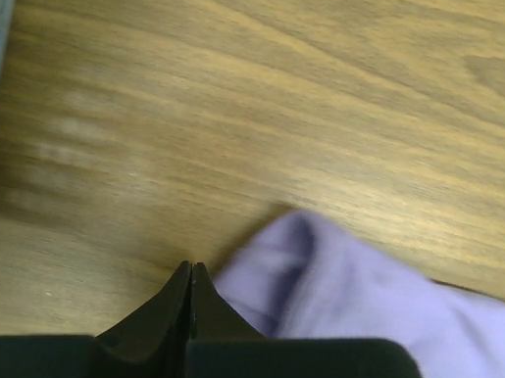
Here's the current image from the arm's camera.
**Question:** teleop check: sideways distance from claw to the fabric seen at (304,280)?
**Answer:** 4.5 cm to the right

**Question:** Need depth of the fabric seen at (304,280) from the camera.
**Answer:** ~15.4 cm

